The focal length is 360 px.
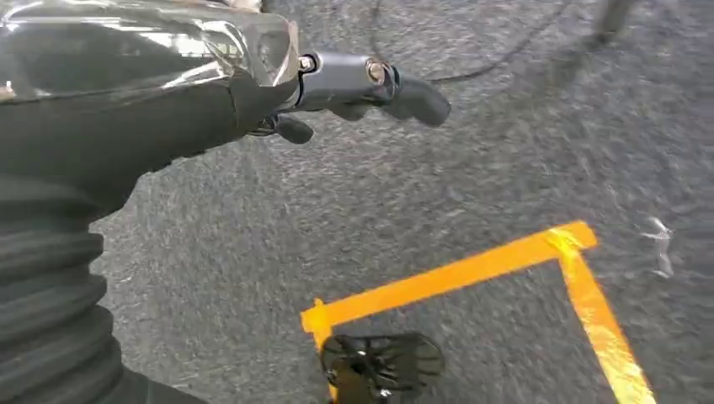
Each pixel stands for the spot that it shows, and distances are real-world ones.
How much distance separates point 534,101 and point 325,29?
41.0cm

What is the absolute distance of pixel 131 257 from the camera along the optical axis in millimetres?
848

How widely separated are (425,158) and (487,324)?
0.28 meters

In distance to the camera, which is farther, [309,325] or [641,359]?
[309,325]

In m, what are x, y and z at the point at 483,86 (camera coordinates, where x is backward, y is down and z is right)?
(-0.571, -0.187, 0.191)

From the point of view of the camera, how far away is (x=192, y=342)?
75.3cm

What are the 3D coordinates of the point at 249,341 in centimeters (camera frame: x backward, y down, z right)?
(-69.9, 26.7, -22.1)

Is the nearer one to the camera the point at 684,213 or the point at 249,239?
the point at 684,213

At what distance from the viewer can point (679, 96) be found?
473 millimetres

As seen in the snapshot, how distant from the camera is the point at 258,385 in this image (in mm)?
683

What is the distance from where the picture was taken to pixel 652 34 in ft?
1.61

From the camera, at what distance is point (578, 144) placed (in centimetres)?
51.3

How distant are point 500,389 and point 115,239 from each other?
89.9 centimetres

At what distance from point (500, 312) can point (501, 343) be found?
0.148 feet

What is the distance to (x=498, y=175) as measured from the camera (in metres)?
0.55

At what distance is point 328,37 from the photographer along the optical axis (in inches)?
27.23

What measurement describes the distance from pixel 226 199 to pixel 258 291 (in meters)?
0.21

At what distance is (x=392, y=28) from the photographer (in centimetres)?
64.2

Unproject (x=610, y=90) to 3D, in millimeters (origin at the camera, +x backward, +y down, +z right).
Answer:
(-503, -160, 349)

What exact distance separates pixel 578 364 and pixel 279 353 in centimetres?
48.8

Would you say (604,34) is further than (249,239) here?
No
